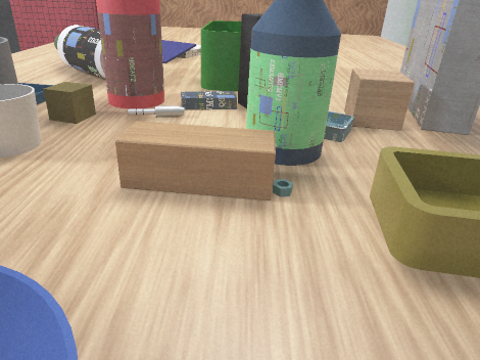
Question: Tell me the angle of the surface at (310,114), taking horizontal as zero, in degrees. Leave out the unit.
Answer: 90

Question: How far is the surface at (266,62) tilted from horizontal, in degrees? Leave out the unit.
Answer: 90

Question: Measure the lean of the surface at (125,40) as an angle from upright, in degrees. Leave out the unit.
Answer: 0

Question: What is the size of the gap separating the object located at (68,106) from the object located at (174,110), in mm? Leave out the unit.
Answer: 37

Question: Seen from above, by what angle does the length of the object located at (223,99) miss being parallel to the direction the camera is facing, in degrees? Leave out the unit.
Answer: 79

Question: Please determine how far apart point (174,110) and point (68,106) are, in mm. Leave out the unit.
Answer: 105

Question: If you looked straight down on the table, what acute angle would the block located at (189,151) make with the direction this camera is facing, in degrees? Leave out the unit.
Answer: 87

